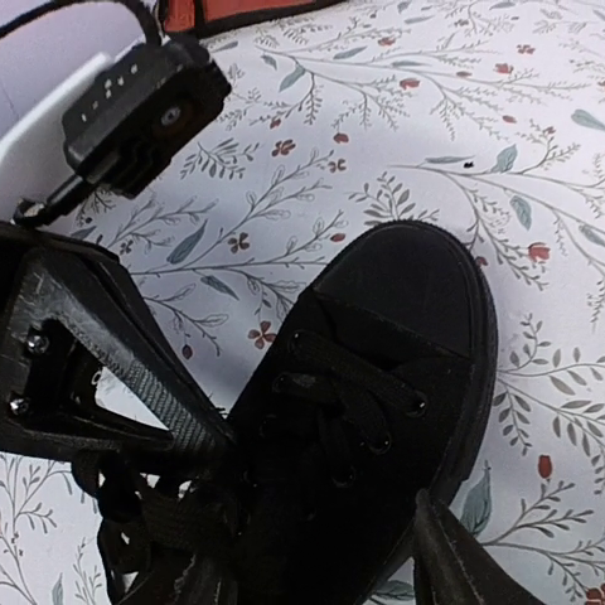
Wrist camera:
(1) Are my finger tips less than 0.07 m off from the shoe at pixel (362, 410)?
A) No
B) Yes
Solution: B)
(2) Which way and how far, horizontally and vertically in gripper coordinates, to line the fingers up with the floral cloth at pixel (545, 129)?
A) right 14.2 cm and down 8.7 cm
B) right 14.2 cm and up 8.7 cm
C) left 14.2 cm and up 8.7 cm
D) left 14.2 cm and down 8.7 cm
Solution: B)
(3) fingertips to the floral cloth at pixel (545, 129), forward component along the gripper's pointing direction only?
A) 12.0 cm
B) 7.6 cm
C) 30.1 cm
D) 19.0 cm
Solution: D)
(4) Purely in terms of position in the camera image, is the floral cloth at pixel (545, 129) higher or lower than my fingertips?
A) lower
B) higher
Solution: B)
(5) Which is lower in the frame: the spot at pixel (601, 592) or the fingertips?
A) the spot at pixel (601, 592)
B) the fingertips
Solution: A)
